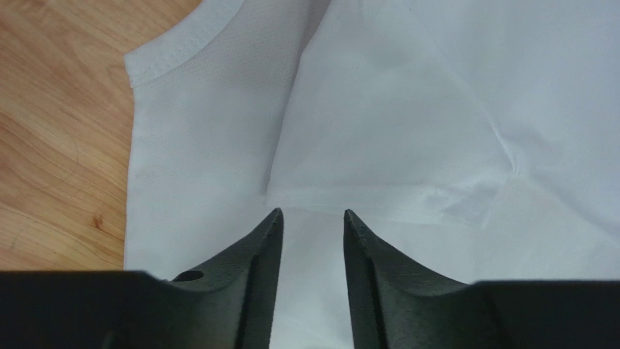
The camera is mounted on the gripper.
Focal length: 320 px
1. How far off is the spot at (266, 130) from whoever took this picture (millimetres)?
approx. 178 mm
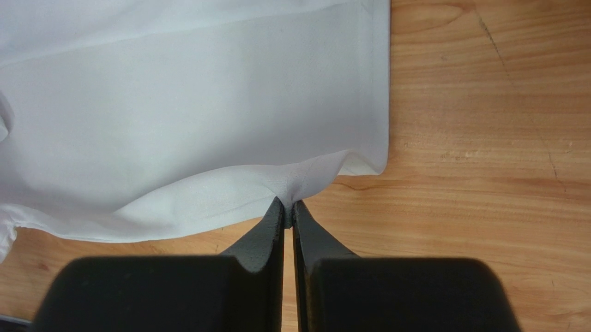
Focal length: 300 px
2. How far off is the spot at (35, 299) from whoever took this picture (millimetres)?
approx. 424 mm
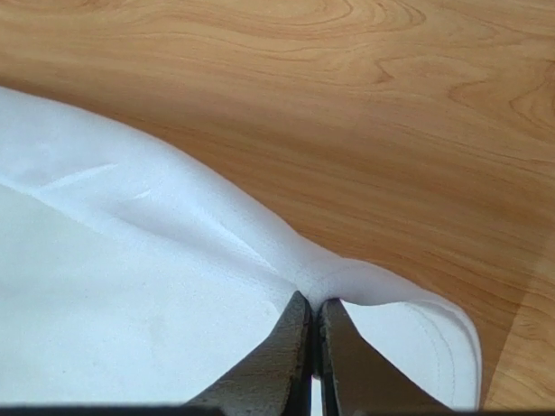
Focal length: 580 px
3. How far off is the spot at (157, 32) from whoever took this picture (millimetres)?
approx. 290 mm
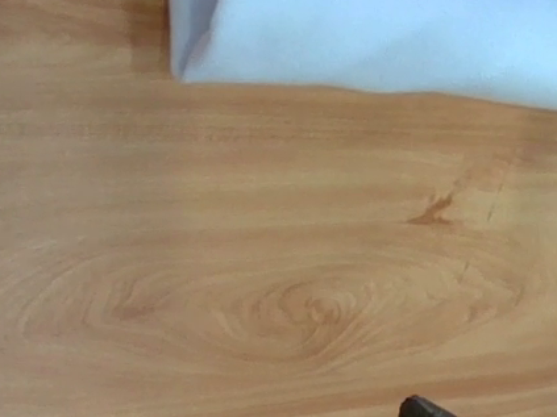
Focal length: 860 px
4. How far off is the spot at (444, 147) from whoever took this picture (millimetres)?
approx. 356 mm
